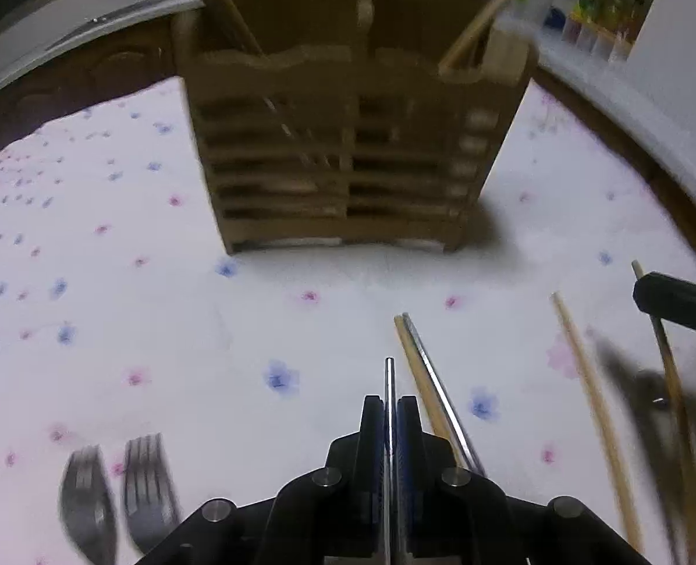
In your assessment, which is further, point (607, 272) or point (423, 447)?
point (607, 272)

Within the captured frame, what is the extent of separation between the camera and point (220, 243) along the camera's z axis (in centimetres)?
22.7

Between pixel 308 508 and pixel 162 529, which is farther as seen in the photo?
pixel 162 529

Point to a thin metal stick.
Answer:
[389,379]

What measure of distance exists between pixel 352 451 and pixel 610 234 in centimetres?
27.3

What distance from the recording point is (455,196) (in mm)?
201

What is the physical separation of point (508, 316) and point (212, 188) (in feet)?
0.585

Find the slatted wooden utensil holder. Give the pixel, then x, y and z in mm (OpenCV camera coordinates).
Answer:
[350, 152], at (0, -65, 177)

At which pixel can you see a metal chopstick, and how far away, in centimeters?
[432, 379], 17.3 centimeters

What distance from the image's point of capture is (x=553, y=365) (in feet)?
0.572

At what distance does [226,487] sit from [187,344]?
0.078 meters

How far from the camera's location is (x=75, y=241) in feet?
0.758

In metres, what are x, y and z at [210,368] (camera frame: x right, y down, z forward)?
(-0.070, 0.042, 0.175)

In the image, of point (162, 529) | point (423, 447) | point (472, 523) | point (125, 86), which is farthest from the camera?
point (125, 86)

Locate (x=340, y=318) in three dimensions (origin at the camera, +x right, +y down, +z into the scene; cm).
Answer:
(-0.4, 1.9, 19.5)

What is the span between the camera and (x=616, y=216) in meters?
0.257

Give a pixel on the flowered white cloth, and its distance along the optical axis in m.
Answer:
(151,297), 0.201 m

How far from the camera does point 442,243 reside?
8.84 inches

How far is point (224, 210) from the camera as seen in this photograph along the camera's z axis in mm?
201

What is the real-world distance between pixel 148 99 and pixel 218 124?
313 mm

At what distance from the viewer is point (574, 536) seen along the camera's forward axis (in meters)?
0.050
